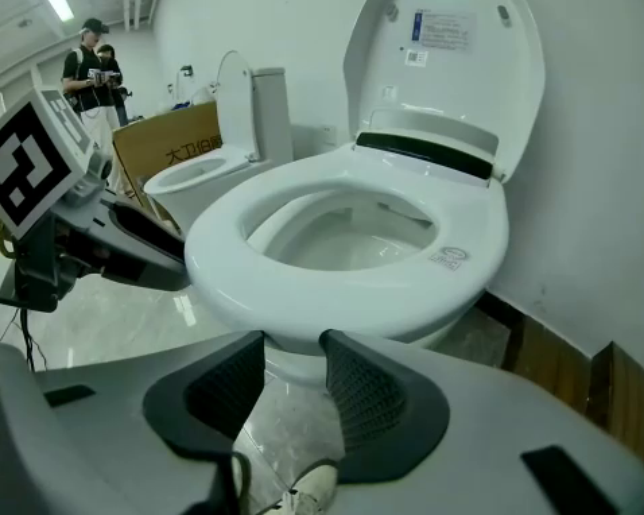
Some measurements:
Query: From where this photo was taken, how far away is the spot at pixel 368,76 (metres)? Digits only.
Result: 0.397
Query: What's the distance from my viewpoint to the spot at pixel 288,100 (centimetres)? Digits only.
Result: 78.6
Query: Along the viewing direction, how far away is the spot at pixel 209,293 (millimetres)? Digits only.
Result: 126
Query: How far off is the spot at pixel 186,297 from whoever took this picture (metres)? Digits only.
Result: 0.690
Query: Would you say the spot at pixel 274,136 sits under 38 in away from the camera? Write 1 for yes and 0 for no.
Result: 1
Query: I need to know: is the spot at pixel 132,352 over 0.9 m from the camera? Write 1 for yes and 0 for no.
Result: 0
